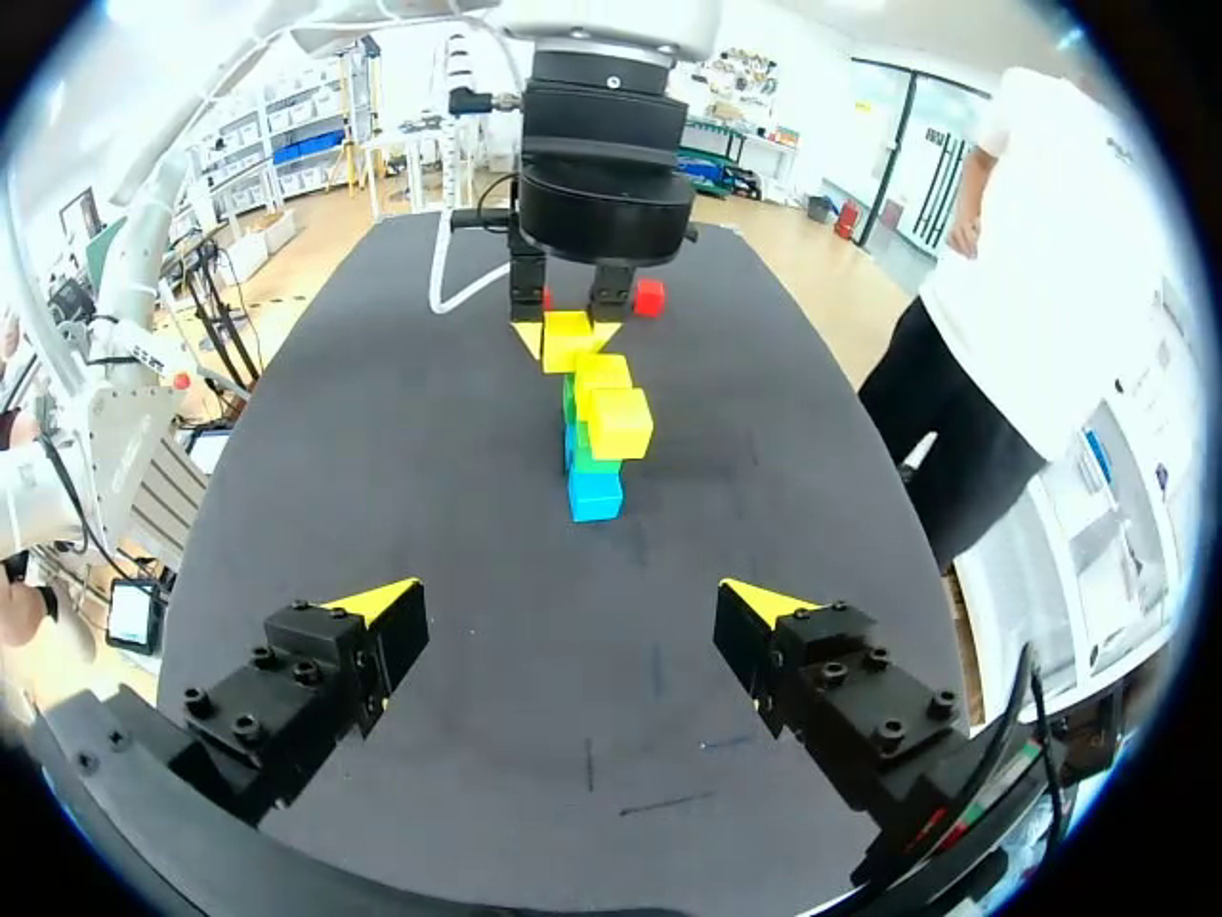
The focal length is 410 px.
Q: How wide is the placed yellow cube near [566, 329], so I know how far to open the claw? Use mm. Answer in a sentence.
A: That'd be about 36 mm.
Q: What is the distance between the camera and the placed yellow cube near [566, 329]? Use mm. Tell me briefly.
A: Somewhere near 255 mm.
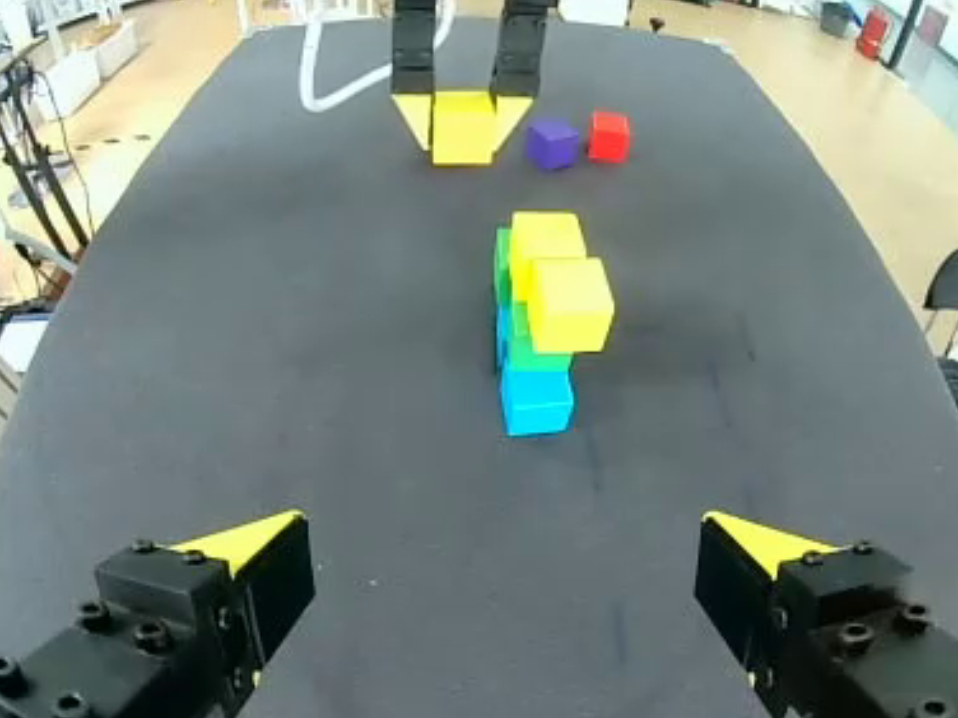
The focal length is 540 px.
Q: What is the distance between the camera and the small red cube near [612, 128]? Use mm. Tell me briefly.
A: Somewhere near 415 mm.
